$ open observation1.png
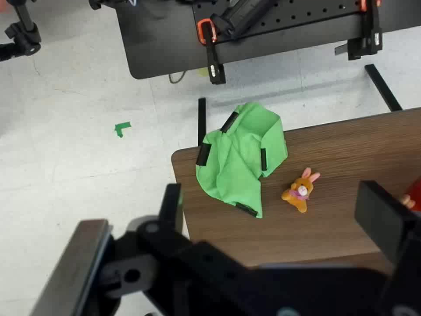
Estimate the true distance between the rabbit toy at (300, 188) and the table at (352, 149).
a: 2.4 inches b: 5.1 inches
b
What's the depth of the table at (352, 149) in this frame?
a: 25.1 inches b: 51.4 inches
a
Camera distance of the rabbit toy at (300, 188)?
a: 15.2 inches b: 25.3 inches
b
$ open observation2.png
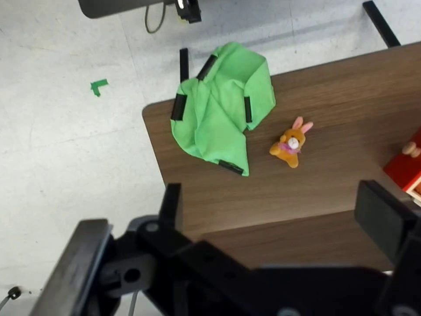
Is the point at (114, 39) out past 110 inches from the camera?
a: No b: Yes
a
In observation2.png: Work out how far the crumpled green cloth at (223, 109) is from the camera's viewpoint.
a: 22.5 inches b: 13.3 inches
a
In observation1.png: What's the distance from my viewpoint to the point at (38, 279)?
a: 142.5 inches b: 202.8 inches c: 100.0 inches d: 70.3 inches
d
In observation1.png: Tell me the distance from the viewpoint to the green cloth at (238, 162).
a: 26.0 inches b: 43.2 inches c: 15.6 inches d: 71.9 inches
a
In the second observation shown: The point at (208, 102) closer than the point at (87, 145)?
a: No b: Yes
b
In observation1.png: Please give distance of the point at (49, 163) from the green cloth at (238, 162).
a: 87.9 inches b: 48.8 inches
b
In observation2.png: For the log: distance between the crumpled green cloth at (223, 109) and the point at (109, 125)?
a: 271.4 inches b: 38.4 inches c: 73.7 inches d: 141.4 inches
b
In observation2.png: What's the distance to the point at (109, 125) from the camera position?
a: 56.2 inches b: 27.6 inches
a
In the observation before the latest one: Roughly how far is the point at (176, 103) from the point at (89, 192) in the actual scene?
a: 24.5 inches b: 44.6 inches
a
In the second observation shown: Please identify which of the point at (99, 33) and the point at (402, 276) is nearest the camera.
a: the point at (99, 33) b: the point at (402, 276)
b
